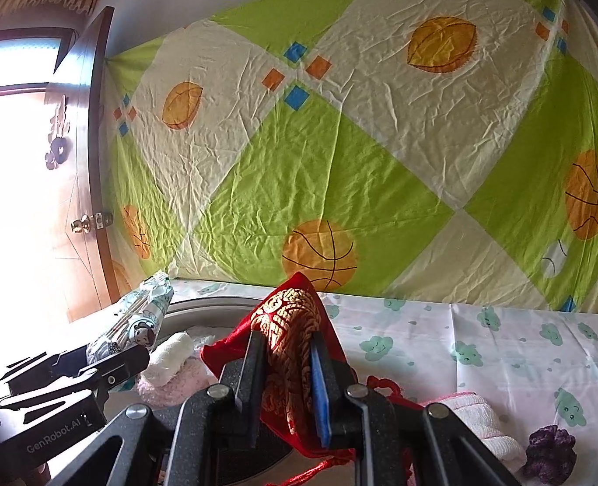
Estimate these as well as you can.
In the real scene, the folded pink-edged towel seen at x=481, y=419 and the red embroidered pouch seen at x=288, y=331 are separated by 7.4 inches, point to point.
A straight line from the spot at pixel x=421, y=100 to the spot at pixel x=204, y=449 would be 18.4 inches long.
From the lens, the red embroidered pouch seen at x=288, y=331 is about 4.2 inches away.
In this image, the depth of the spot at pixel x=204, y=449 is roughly 1.9 inches.
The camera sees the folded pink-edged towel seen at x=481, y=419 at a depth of 5.7 inches.
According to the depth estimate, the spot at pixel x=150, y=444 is 2.0 inches from the camera.
